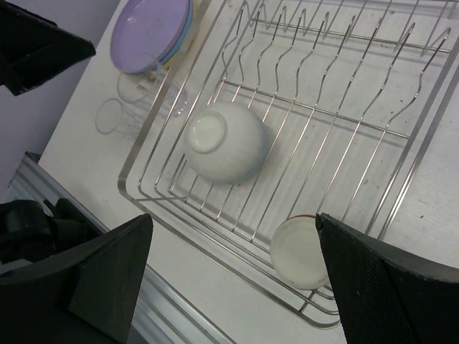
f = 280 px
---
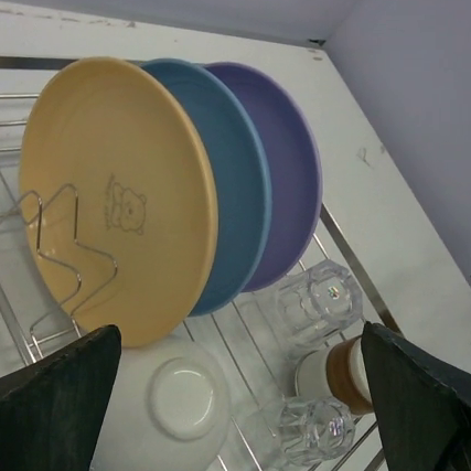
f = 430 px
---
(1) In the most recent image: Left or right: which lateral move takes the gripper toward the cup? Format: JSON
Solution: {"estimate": "right"}
